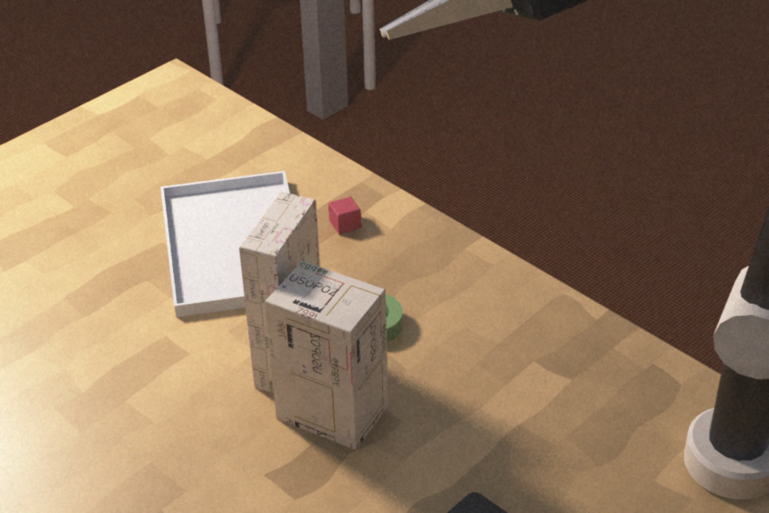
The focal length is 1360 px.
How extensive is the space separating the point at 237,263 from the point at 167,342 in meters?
0.138

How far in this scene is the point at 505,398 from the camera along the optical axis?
1342 millimetres

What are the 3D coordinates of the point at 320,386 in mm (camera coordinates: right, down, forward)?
(-60, 121, 1261)

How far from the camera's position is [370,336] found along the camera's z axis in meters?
1.238

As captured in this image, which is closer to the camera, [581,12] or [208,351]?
[208,351]

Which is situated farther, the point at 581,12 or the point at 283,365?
the point at 581,12

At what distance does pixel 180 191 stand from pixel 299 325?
1.409 feet

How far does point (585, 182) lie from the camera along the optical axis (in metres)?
3.104

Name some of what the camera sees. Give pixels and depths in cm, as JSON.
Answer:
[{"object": "tray", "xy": [213, 237], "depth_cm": 153.7}]

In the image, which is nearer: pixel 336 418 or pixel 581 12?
pixel 336 418

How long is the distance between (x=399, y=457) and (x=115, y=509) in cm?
26.7

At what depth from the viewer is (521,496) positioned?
1247 millimetres

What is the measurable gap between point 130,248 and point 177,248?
0.053 meters

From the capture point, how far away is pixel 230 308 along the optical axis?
144.7 centimetres

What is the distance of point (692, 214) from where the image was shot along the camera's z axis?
300.8 centimetres

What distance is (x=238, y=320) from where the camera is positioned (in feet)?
4.710

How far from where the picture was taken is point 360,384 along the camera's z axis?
49.31 inches

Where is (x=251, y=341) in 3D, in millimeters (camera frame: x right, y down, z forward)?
(-128, 82, 1315)
